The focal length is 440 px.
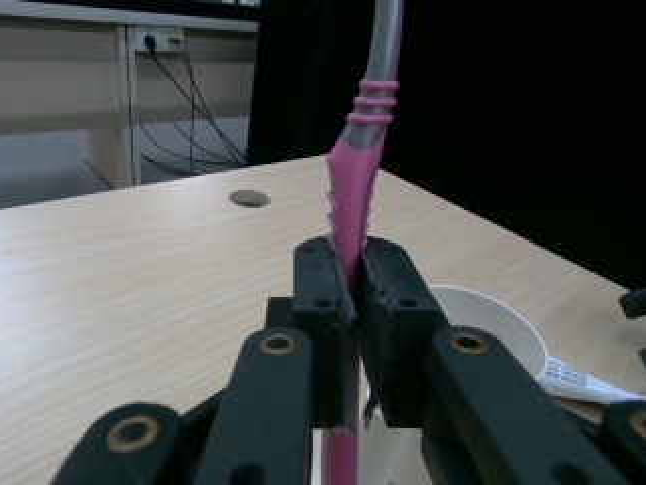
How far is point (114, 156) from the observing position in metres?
1.680

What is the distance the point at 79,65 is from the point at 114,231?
4.132ft

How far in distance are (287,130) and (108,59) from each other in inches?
25.32

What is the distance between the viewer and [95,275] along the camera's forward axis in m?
0.359

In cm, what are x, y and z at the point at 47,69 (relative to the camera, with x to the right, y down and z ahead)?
(-86.1, -54.0, 133.7)

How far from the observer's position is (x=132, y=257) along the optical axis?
390 mm

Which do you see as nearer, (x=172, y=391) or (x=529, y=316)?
(x=172, y=391)

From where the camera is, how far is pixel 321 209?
542mm

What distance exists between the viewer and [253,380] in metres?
0.061

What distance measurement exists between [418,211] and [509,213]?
1.385 ft

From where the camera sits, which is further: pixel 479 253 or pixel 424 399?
pixel 479 253

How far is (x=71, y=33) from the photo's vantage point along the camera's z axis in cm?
132.8

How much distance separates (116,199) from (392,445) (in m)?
0.415

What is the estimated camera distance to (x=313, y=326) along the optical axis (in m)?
0.074

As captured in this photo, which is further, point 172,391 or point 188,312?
point 188,312

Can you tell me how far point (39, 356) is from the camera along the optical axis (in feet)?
0.916

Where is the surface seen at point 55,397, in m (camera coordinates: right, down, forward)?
(-0.160, 0.092, 0.256)
